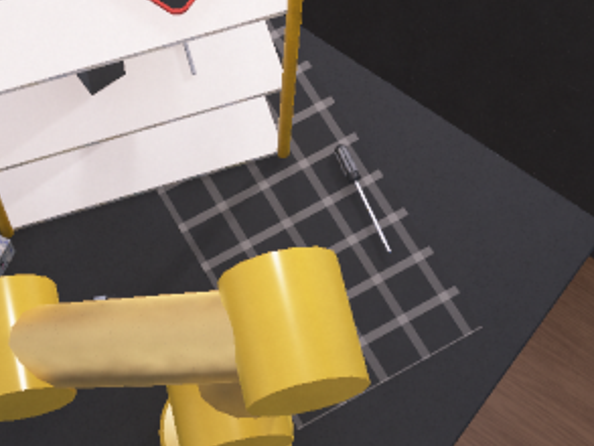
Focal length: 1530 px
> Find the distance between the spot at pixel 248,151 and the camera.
1.53 meters
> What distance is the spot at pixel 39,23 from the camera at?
1.24 meters
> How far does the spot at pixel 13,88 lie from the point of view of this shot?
1.22 meters
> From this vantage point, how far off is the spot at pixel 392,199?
1.52 meters
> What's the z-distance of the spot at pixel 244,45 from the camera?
1.40 meters
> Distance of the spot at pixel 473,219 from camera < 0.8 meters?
no
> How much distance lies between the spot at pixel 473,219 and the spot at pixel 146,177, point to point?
0.32 meters
